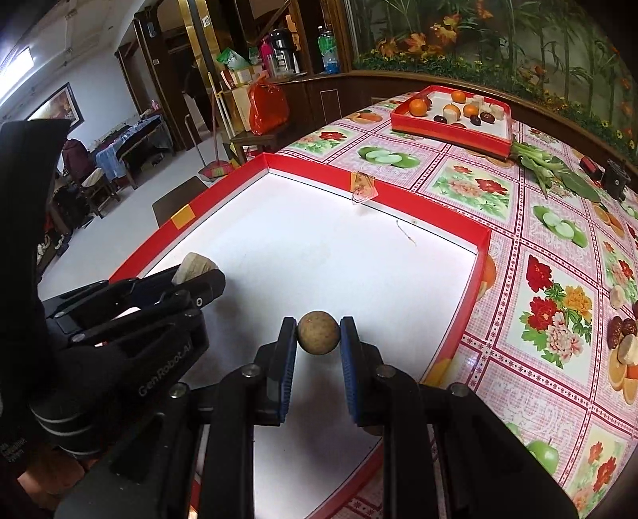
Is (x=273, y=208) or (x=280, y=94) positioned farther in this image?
(x=280, y=94)

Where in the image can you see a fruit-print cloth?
(558, 304)

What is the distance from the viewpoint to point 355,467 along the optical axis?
3.29 inches

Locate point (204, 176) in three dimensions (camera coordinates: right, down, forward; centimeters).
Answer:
(-91.9, -71.2, 178.4)

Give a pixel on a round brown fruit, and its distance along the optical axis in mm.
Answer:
[318,332], 103 mm

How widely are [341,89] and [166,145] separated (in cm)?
275.2

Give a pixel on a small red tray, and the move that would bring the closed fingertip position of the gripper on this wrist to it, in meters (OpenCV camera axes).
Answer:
(451, 134), offset (0.172, -0.202, 0.119)

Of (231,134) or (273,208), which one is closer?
(273,208)

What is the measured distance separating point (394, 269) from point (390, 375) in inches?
3.54

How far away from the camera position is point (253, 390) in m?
0.069

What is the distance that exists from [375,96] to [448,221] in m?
1.116

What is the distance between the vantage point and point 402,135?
0.292 metres

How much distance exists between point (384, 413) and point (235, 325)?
0.350 feet

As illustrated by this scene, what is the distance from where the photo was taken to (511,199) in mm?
180

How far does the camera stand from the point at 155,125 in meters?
2.177

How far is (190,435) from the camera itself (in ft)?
0.165

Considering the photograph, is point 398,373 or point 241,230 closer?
point 398,373

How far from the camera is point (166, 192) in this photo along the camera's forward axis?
1.911 m

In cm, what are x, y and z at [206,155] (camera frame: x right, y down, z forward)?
(-116.7, -115.4, 225.6)

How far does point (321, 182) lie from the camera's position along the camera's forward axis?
0.705 feet
